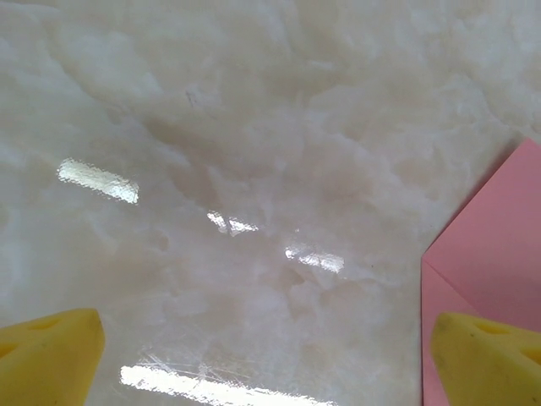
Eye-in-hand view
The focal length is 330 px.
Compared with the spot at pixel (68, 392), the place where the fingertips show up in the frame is higher.
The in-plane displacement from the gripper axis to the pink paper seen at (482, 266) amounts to 128 mm right and 47 mm down.
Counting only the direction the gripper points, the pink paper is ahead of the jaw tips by 92 mm.
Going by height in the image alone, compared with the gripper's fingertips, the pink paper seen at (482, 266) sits higher.
